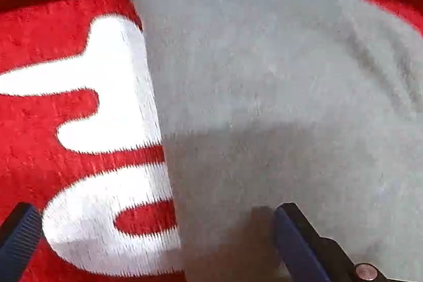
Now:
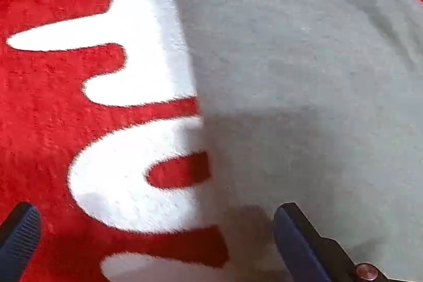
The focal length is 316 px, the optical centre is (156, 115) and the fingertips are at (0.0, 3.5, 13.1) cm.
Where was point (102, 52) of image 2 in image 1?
[75, 97]
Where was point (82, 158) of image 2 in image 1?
[55, 203]
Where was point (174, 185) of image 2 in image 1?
[142, 231]
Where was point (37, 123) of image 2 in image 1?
[14, 167]
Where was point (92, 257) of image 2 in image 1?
out of view
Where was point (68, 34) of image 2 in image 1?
[43, 79]
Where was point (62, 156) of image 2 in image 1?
[36, 200]
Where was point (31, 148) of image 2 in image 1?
[8, 191]
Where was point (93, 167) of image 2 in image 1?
[65, 212]
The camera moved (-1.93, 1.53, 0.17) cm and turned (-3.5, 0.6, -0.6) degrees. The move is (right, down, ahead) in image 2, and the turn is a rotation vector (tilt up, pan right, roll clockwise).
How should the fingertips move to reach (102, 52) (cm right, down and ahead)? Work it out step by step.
Same point in image 1: (75, 97)
Lens distortion: small
Corrected for the turn = (75, 97) rotated by (3.5, -0.6, 0.6) degrees = (71, 77)
Parallax in x = 71 - 102 = -31 px
Pixels from centre = 71 - 156 = -85 px
Depth = (focal length * move right - pixels from centre * move ahead) / parallax = (316 * (-1.93) - (-85) * 0.17) / (-31) = (-609.88 - (-14.45)) / (-31) = -595.43 / (-31) = 19.2 cm
Right of the camera ≈ -3.4 cm
Down from the camera ≈ -4.0 cm
From the fingertips = (right, down, depth) - fingertips = (-3.4, -4.0, 19.2) - (0.0, 3.5, 13.1) = (-3.4, -7.5, 6.1) cm
Between the fingers? no
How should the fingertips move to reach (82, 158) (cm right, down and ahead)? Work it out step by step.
Same point in image 1: (55, 203)
Lens distortion: too large to triangulate
Depth ≈ 16.8 cm
Right of the camera = (x - centre x) * depth / focal length = (82 - 156) * 16.8 / 316 = -3.9 cm
Down from the camera = (y - centre y) * depth / focal length = (158 - 115) * 16.8 / 316 = 2.3 cm
From the fingertips = (right, down, depth) - fingertips = (-3.9, 2.3, 16.8) - (0.0, 3.5, 13.1) = (-3.9, -1.2, 3.7) cm
Between the fingers? no
